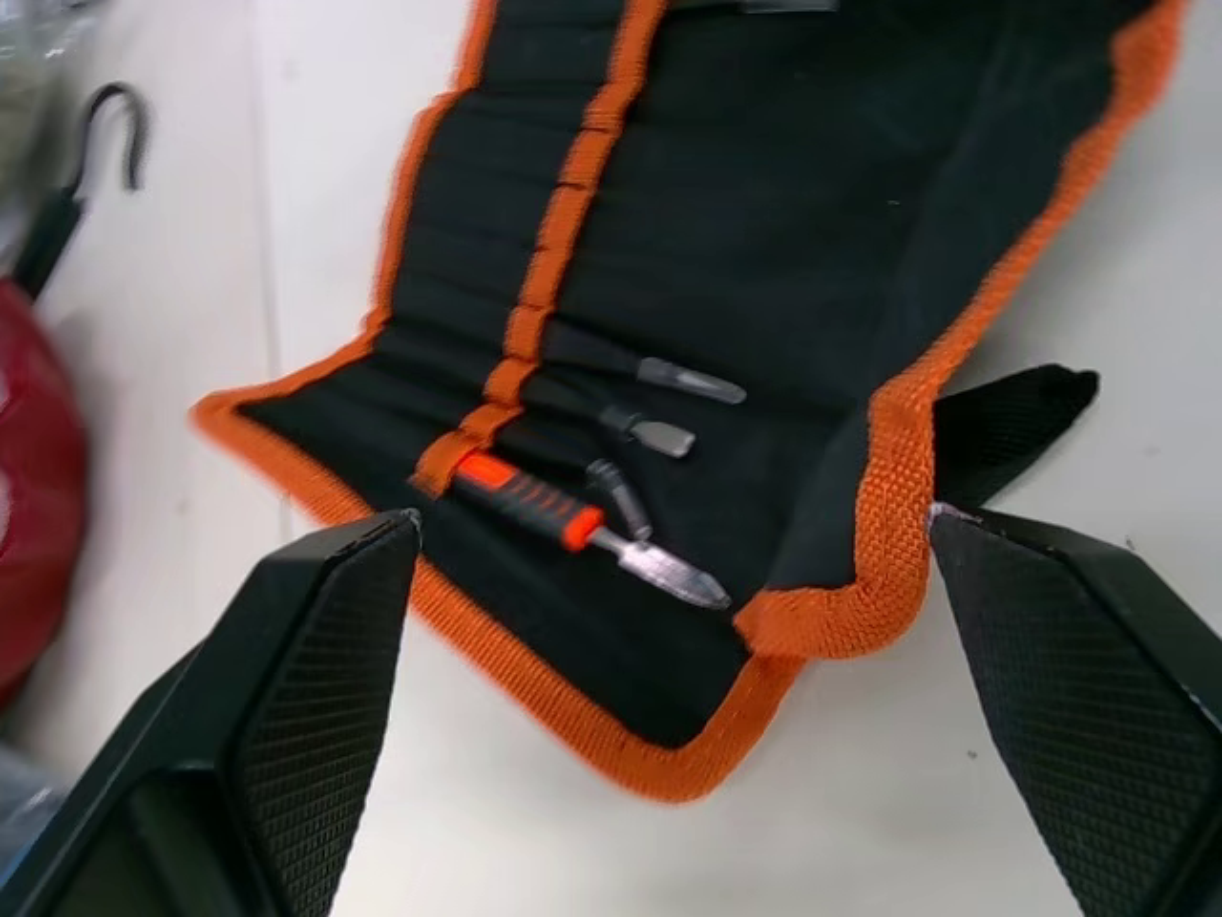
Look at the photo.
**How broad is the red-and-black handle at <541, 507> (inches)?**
0.4 in

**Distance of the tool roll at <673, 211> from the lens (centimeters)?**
19.2 cm

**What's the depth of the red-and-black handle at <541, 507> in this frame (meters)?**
0.181 m

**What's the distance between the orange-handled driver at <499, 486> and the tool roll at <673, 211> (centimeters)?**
8.2 cm

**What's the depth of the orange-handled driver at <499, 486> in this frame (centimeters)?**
18.8 cm

